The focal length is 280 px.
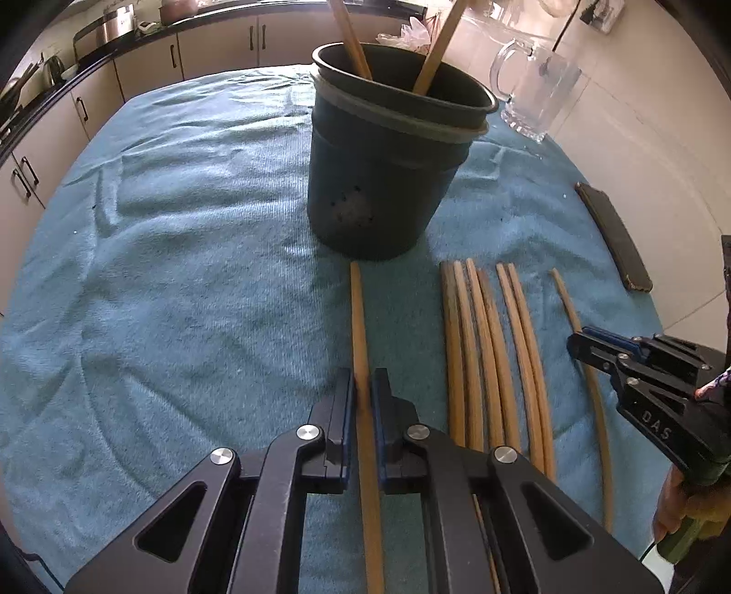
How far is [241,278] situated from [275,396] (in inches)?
2.56

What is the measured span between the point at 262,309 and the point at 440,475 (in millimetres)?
112

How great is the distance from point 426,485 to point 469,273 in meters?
0.13

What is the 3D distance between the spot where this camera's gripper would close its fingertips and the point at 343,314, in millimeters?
33

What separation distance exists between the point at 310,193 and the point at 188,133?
179mm

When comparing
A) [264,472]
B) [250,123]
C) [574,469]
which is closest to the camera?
[264,472]

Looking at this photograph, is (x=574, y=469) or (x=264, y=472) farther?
(x=574, y=469)

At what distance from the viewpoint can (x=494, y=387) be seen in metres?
0.13

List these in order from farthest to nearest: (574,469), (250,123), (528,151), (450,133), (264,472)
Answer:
(528,151), (250,123), (574,469), (450,133), (264,472)

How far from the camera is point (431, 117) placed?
0.252 ft

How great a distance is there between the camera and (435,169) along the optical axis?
102mm

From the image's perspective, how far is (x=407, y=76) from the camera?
0.11m

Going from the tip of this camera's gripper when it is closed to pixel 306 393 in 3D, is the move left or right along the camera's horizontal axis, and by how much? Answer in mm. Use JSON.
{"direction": "left", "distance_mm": 26}

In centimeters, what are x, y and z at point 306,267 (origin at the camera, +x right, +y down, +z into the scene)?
(-3.1, -2.0, 15.0)

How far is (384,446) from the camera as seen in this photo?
72mm

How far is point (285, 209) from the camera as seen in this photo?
0.17 m

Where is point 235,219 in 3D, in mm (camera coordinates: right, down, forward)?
(-80, -53, 156)

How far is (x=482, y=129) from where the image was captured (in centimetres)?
8.9

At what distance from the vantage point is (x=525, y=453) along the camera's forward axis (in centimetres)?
12.2

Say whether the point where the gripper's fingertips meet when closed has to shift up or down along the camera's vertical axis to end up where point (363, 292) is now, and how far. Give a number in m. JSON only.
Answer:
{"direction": "up", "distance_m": 0.041}

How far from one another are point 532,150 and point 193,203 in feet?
1.27

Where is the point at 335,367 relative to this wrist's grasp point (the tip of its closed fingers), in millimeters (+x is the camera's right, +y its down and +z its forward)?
(-13, -5, -1)

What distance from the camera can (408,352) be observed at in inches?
5.47

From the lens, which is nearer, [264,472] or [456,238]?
[264,472]

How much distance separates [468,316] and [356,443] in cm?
9.0

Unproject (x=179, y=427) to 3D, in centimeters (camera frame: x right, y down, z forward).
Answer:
(-8.6, 5.8, 10.2)

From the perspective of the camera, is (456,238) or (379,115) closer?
(379,115)
